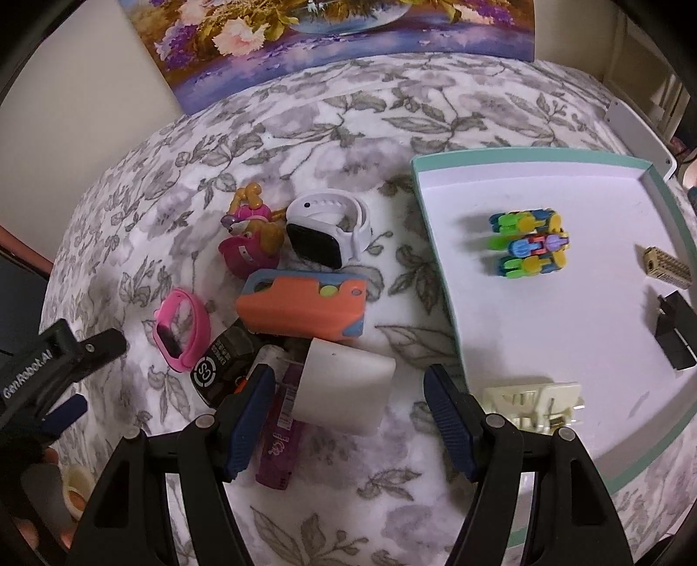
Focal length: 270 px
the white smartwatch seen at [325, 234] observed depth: 6 in.
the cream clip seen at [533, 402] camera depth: 3 in.
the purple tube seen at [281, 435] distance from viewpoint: 5 in.
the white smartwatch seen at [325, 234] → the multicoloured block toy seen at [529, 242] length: 4 in.
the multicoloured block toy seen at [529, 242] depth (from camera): 4 in.
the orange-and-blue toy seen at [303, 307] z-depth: 5 in.
